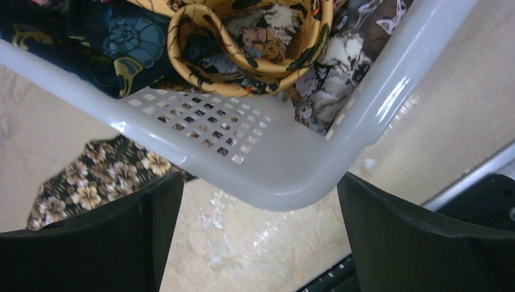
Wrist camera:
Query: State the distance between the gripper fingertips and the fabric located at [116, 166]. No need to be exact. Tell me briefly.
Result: 193 mm.
